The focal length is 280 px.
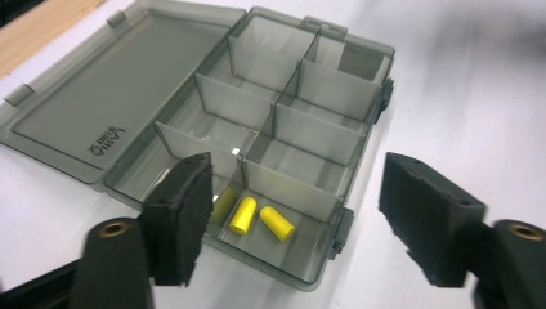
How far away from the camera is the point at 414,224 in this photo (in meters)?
0.08

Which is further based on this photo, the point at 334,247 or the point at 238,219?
the point at 238,219

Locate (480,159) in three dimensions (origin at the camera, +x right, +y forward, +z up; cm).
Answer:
(17.0, 22.7, -0.4)

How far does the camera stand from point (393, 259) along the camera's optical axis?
185mm

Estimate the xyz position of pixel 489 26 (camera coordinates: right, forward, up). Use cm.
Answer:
(24.9, 31.9, 14.8)

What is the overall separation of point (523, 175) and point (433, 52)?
0.15 metres

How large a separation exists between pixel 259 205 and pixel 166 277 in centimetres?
12.7

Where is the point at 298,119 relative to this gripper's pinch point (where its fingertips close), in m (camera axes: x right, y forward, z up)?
(0.008, 0.081, 0.032)

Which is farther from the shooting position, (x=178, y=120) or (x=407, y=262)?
(x=178, y=120)

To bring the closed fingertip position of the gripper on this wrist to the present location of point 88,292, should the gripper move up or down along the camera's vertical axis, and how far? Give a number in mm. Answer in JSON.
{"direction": "down", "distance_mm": 16}

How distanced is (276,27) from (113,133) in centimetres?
16.4

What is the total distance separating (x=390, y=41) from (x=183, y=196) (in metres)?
0.30

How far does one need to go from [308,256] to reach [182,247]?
5.05 inches

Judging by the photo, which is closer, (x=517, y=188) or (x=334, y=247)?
(x=334, y=247)

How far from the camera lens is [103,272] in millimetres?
52

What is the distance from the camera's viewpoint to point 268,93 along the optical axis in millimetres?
253

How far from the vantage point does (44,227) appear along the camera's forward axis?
18.5 cm

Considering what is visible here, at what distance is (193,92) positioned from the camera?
0.698 ft

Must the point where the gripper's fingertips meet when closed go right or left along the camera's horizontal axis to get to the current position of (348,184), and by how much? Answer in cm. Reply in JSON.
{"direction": "right", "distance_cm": 3.5}

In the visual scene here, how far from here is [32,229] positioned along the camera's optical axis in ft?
0.60

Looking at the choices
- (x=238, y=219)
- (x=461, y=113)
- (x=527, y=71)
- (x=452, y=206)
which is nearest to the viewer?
(x=452, y=206)

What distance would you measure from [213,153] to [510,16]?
1.278 feet

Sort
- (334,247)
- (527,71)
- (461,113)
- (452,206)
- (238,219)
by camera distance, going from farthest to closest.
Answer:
(527,71), (461,113), (238,219), (334,247), (452,206)

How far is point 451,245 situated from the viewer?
0.227ft

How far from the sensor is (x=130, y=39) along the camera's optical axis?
10.94 inches

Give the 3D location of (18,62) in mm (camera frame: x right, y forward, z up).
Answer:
(-246, 268, 89)

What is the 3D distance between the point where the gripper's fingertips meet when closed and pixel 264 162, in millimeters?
103
